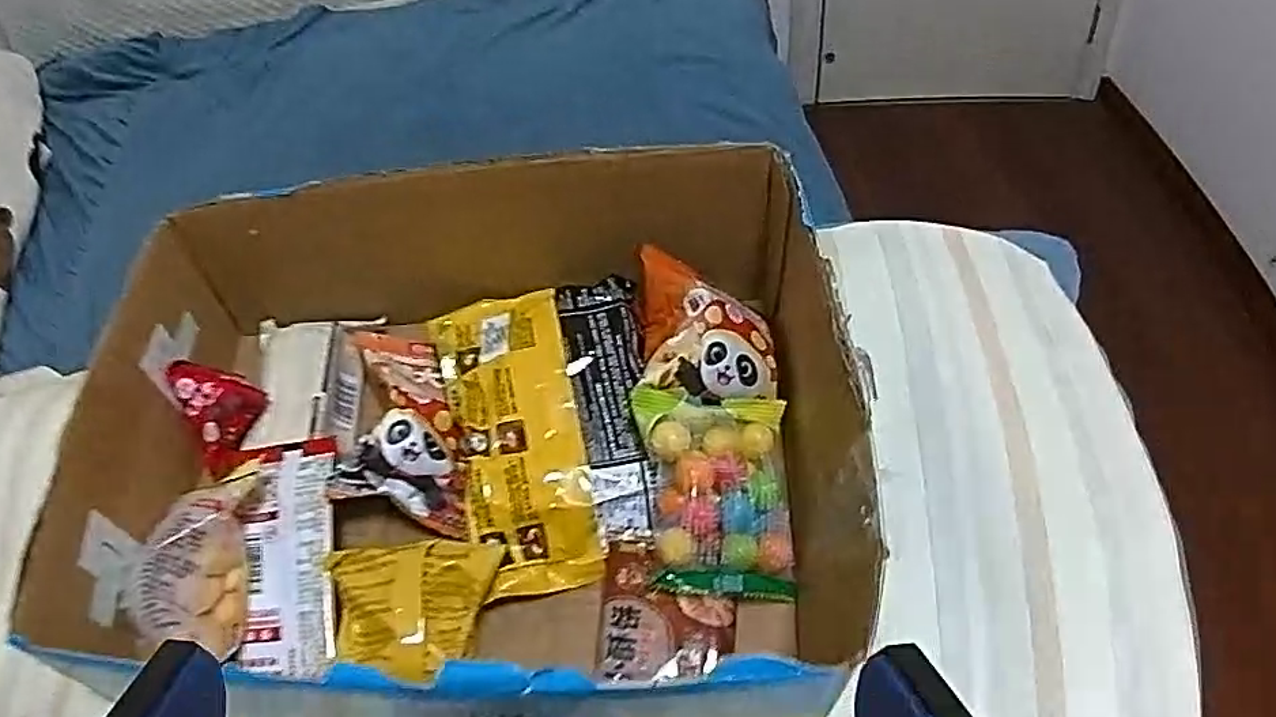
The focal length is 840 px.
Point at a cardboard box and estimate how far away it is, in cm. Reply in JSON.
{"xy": [410, 245], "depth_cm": 46.9}
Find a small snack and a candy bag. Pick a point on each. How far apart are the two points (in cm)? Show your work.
Small snack: pixel (652, 638), depth ≈ 37.4 cm
Candy bag: pixel (713, 350), depth ≈ 40.3 cm
Gap in the image plane ≈ 13.9 cm
Depth gap = 40.3 - 37.4 = 2.9 cm
Total distance = √(gap in the image plane² + depth gap²) = √(13.9² + 2.9²) = 14.2 cm
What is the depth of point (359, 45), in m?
1.492
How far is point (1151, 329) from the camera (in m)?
1.514
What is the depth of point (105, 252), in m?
1.167
